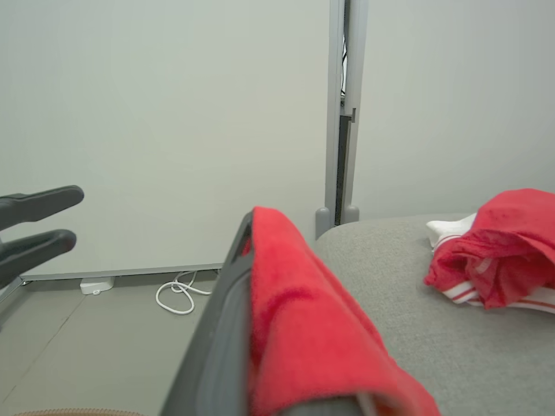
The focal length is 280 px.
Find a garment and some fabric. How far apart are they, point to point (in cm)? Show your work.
Garment: pixel (507, 263), depth: about 24.6 cm
Fabric: pixel (507, 361), depth: about 22.7 cm
Gap in the image plane: about 8.1 cm
Depth gap = 24.6 - 22.7 = 1.9 cm
Total distance = sqrt(gap in the image plane^2 + depth gap^2) = sqrt(8.1^2 + 1.9^2) = 8.3 cm
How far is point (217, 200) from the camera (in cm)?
76.8
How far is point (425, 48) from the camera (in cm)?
61.2
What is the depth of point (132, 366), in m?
0.655
